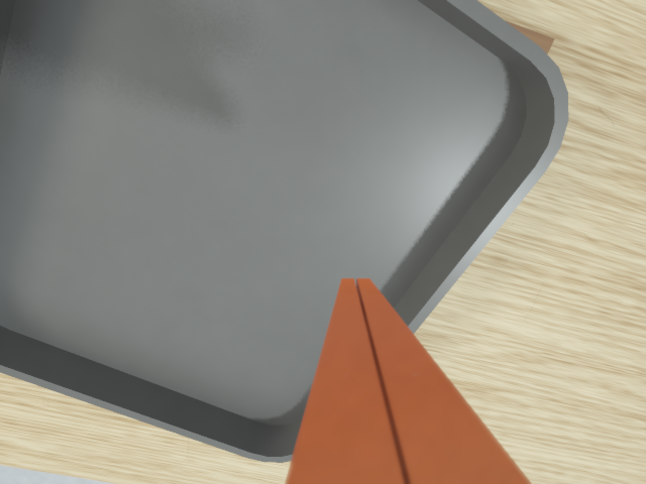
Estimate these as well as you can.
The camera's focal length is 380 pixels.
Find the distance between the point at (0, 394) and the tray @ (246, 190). 26.2 centimetres
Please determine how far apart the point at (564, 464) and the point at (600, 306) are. 17.0 centimetres
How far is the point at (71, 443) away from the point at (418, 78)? 38.2 centimetres
